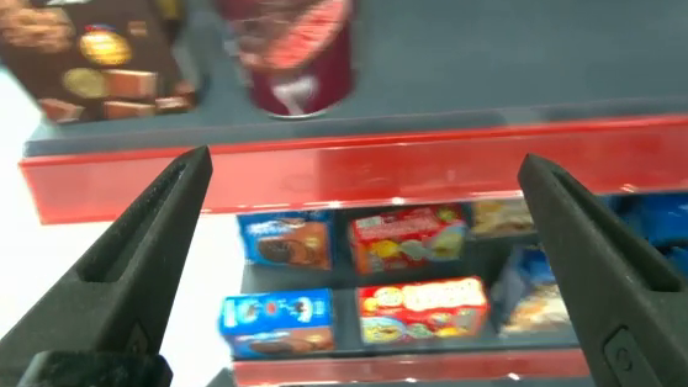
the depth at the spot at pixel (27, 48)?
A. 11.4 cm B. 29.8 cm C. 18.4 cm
C.
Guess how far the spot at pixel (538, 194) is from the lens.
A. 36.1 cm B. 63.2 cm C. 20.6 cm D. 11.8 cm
D.
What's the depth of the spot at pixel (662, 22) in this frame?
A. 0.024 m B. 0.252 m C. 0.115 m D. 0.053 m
B.
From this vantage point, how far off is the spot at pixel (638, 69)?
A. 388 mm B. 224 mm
B.
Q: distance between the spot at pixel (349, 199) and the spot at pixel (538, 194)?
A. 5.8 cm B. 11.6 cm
B.
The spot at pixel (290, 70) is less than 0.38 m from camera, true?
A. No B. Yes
B.
